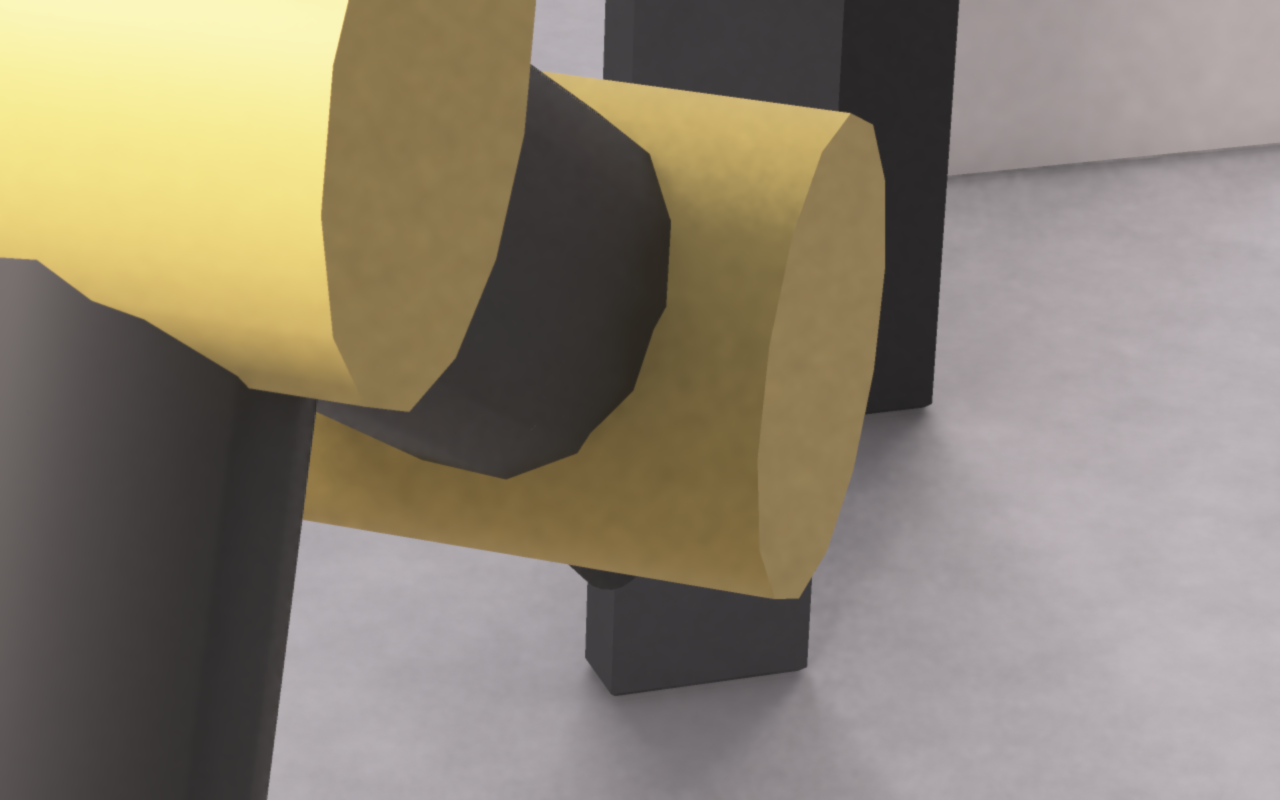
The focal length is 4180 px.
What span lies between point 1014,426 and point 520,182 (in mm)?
2184

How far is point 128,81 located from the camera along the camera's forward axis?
68.2 cm

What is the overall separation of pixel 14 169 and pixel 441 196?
0.082 meters

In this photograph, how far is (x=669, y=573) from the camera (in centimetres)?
91.8

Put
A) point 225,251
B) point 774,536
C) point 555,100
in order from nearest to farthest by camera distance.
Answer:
point 225,251 < point 555,100 < point 774,536

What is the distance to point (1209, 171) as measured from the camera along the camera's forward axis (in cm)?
344.4

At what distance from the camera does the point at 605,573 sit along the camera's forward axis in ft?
3.507

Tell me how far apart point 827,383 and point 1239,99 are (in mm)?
2588

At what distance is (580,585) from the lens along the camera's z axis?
2.720 meters

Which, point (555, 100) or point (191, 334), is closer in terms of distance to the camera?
point (191, 334)

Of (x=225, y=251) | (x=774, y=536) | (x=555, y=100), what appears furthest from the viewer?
(x=774, y=536)

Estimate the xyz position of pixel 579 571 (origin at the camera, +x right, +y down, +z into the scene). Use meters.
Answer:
(-0.015, 0.044, 1.066)

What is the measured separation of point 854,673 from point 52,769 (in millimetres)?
1929

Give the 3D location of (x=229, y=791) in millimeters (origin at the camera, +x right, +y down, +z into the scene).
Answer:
(-72, 69, 732)

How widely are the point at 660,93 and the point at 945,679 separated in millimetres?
1723

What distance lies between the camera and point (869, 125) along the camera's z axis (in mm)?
936

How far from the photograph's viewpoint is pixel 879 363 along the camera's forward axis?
9.718 ft

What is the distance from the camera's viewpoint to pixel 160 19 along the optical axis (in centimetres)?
68.0

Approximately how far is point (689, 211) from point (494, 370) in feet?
0.243

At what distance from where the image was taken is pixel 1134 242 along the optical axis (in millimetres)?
3296

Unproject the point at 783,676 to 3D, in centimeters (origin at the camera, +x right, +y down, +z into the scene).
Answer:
(9.0, 17.3, 261.5)
